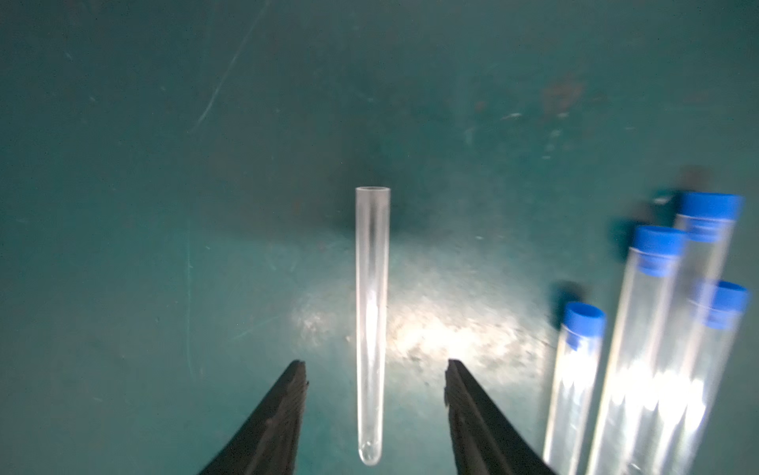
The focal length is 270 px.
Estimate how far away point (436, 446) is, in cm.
15.7
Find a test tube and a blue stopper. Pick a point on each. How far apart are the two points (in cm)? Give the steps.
Test tube: pixel (372, 196), depth ≈ 12.6 cm
Blue stopper: pixel (660, 243), depth ≈ 11.8 cm
Gap in the image plane ≈ 13.0 cm
Depth gap = 12.6 - 11.8 = 0.8 cm
Straight-line distance = √(gap in the image plane² + depth gap²) = √(13.0² + 0.8²) = 13.0 cm
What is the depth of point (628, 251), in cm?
12.9
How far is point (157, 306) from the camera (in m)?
0.14
